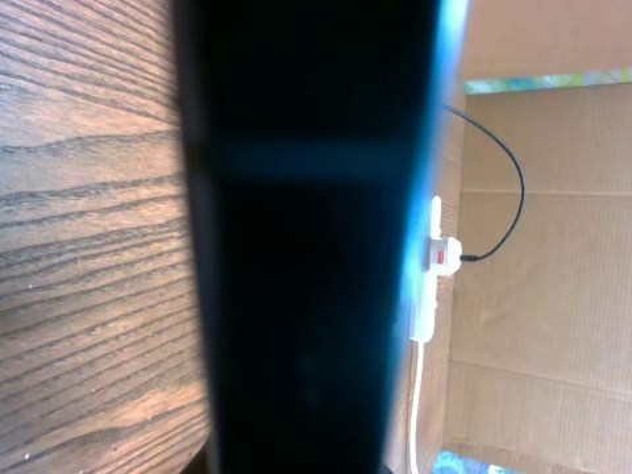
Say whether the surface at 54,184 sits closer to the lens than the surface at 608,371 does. Yes
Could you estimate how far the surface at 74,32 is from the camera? Approximately 0.146 metres
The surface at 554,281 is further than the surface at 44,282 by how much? Approximately 0.746 metres
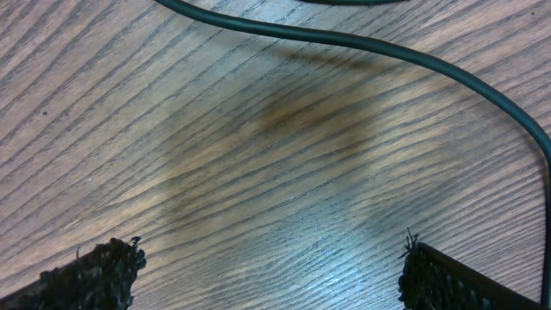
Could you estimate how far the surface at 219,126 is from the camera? Approximately 0.140 metres
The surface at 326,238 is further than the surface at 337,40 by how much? Approximately 0.028 metres
